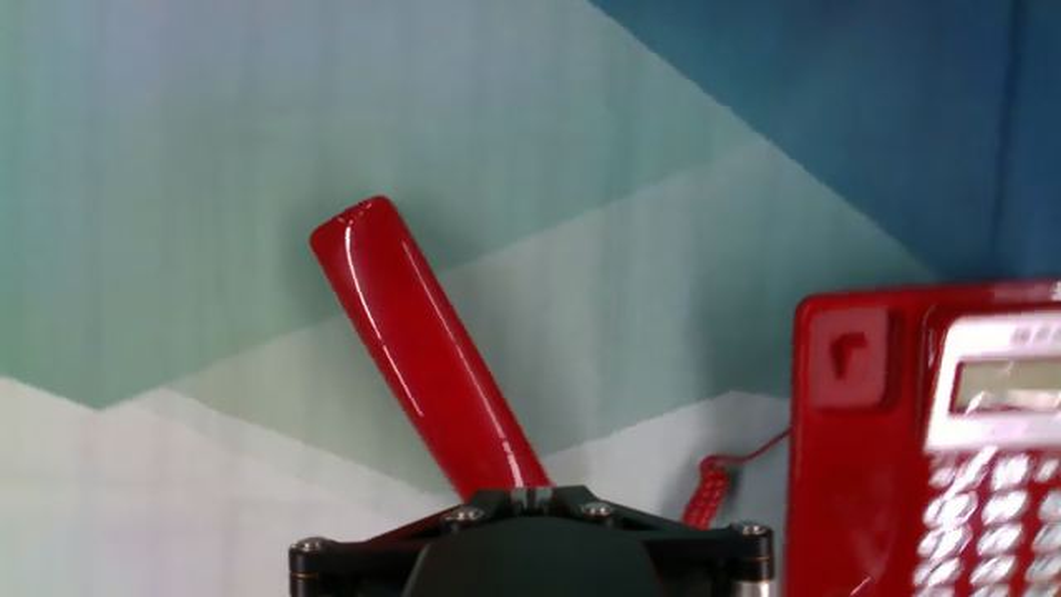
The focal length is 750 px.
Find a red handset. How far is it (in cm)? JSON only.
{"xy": [377, 271], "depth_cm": 37.5}
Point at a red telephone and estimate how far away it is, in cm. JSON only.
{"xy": [925, 471], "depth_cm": 34.4}
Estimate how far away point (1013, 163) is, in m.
0.436
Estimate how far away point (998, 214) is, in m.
0.438
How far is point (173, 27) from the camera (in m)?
0.382
